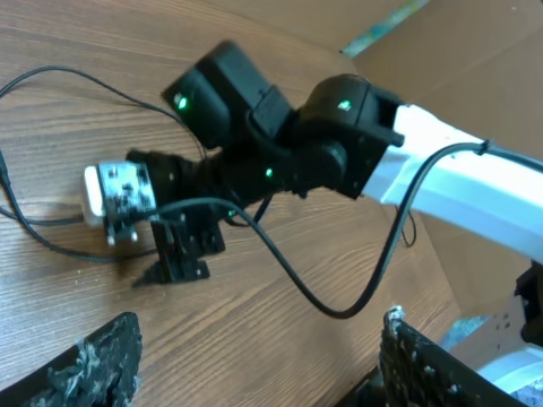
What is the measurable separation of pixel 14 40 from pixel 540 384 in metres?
1.239

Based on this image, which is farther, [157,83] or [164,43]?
[164,43]

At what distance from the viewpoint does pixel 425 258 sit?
37.78 inches

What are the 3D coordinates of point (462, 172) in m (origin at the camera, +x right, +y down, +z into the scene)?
(0.127, -0.021, 0.245)

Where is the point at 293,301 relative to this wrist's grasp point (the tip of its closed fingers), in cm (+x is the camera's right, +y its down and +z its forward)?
(3.6, 11.8, 47.7)

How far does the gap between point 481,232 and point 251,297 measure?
0.328 metres

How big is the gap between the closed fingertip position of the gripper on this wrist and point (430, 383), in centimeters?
4.1

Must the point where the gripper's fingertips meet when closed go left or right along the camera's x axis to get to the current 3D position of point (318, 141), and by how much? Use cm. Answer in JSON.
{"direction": "right", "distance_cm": 3.4}

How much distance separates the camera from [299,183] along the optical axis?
27.2 cm

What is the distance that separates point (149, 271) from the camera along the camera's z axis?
428 mm

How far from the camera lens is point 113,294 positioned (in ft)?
1.281

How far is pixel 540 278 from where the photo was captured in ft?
1.037

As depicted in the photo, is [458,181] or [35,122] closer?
[458,181]

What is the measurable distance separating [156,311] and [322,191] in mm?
426

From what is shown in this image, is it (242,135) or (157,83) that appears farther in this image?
(157,83)

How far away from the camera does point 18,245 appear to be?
34.7 centimetres

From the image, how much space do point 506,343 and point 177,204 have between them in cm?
32.5

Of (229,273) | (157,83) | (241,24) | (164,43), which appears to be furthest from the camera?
(241,24)

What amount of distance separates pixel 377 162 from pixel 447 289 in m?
0.873

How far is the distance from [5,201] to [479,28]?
1.035 metres

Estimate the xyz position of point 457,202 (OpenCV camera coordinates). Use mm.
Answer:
(131, 0, 259)

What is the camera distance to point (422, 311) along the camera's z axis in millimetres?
845

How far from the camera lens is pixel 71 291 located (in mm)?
364

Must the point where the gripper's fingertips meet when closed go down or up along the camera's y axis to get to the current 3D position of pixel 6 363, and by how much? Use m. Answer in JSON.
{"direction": "down", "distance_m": 0.103}

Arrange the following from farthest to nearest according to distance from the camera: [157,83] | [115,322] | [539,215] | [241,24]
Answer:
[241,24]
[157,83]
[539,215]
[115,322]

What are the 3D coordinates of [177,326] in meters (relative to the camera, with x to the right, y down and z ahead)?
(-0.110, 0.143, 0.427)

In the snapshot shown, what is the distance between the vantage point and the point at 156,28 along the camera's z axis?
0.588 metres
